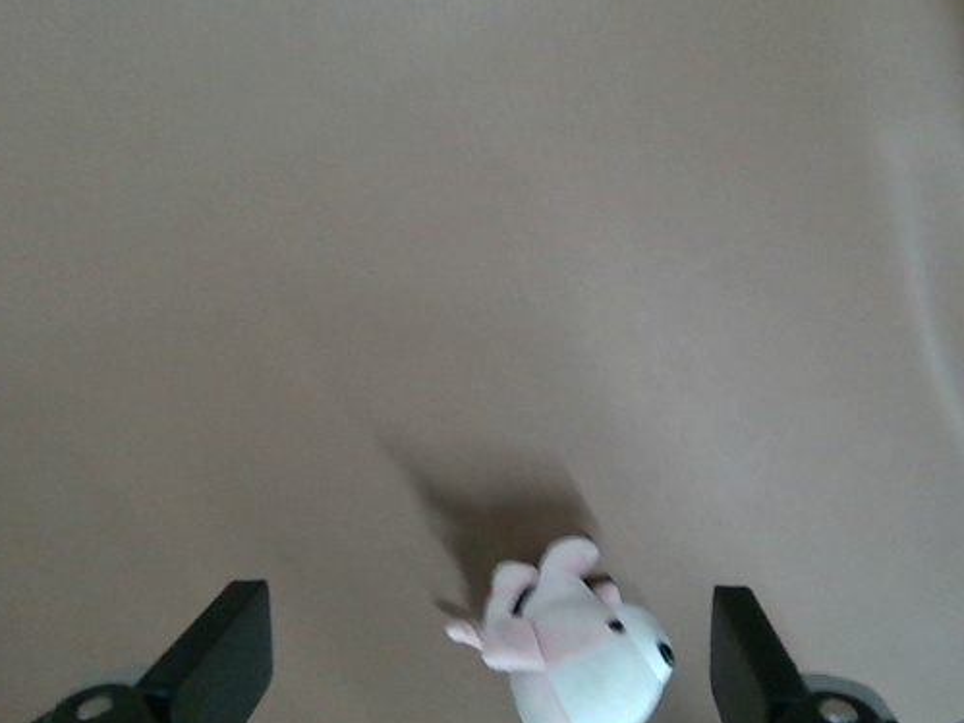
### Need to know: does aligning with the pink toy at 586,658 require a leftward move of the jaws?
no

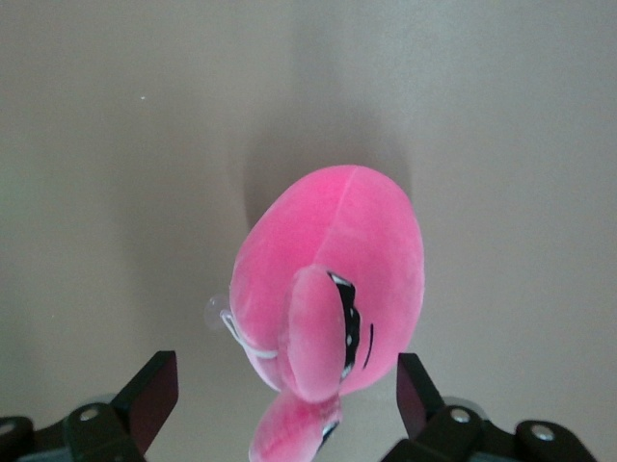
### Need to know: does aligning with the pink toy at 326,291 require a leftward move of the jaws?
no

